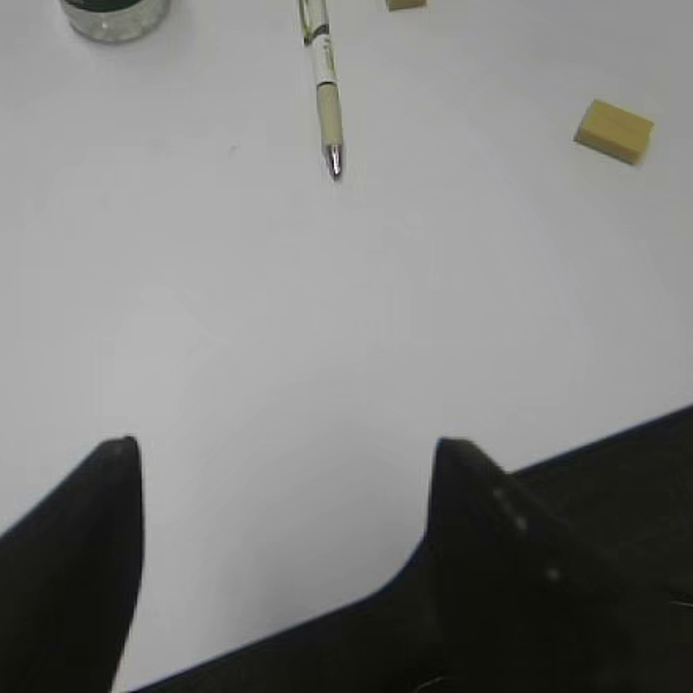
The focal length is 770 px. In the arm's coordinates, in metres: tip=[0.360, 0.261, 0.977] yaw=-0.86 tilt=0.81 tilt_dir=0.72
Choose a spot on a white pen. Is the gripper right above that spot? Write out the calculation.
White pen: pixel (322, 70)
Where the gripper would land: (277, 588)
Offset right in the image ~ 0.022 m
Offset up in the image ~ 0.255 m
Image right, in the arm's axes = (cos(yaw), sin(yaw)) = (cos(-0.86), sin(-0.86)) = (0.652, -0.758)
Image up, in the arm's axes = (-sin(yaw), cos(yaw)) = (0.758, 0.652)
Move = offset right * image right + offset up * image up = 0.022 * (0.652, -0.758) + 0.255 * (0.758, 0.652) = (0.208, 0.150) m
New position = tip + move = (0.360, 0.261) + (0.208, 0.150) = (0.568, 0.411) m
Length of the move = sqrt(0.208**2 + 0.150**2) = 0.256 m
Lined up (within 0.02 m)? 0.256 >= 0.02, so no
